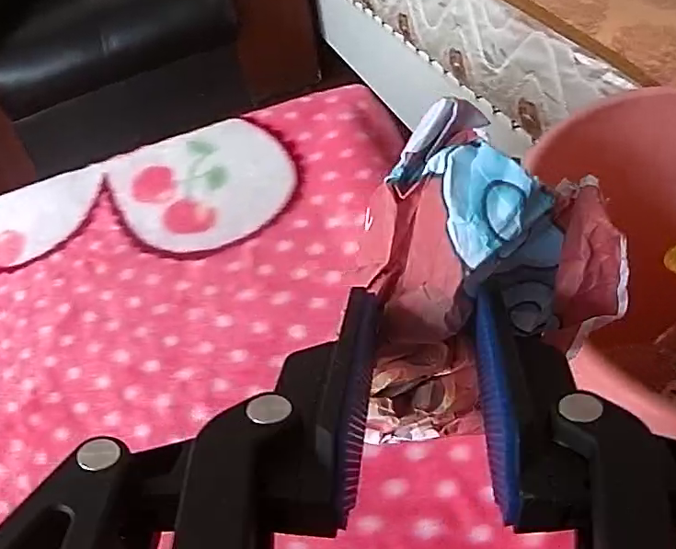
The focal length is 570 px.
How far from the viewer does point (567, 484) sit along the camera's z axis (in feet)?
0.234

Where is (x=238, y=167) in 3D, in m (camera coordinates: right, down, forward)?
(-0.060, -0.062, 0.332)

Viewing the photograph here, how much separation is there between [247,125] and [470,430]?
0.880 feet

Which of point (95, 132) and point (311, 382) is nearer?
point (311, 382)

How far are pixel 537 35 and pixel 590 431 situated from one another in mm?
523

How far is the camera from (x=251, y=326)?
0.263 meters

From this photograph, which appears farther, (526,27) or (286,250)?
(526,27)

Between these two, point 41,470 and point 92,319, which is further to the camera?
point 92,319

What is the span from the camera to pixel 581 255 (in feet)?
0.397

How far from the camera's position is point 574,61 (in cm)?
46.5

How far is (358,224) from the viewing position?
0.932 ft

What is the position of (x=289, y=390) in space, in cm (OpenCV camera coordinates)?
(-0.9, 2.0, 9.6)

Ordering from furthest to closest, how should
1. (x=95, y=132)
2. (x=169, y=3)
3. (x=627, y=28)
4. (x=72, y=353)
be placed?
(x=95, y=132) → (x=169, y=3) → (x=627, y=28) → (x=72, y=353)

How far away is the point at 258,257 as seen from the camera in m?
0.290

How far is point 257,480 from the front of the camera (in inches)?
2.90

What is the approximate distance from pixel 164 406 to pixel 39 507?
18.2 cm

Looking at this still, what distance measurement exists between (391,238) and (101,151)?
1.213m

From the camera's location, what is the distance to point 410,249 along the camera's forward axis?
118 millimetres

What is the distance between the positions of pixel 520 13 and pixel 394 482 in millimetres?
492

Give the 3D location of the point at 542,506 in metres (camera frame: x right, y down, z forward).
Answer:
(0.026, 0.033, 0.070)

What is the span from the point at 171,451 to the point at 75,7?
1.218 meters

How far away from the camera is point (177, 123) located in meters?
1.202

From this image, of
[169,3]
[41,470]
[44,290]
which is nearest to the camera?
[41,470]
